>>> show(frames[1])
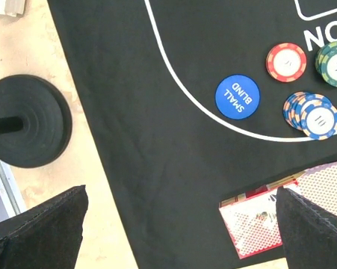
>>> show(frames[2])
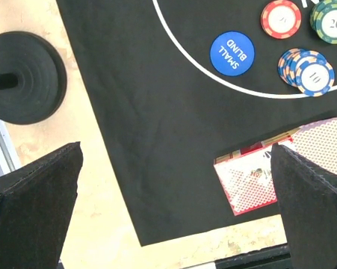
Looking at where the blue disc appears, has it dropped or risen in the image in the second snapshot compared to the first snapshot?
risen
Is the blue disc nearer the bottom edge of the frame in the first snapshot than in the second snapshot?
yes
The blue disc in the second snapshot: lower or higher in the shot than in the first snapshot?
higher
